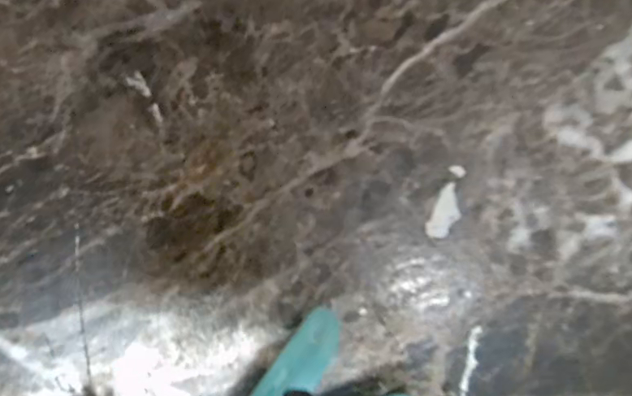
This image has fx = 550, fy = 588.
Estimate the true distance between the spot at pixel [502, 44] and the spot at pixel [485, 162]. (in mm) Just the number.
22
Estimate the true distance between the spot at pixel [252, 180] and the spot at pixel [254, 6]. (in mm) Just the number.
33
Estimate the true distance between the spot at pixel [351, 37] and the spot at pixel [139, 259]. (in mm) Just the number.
62
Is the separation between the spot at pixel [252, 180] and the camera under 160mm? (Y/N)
Y
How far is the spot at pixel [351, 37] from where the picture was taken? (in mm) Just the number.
110
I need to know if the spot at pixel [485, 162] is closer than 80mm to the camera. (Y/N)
N
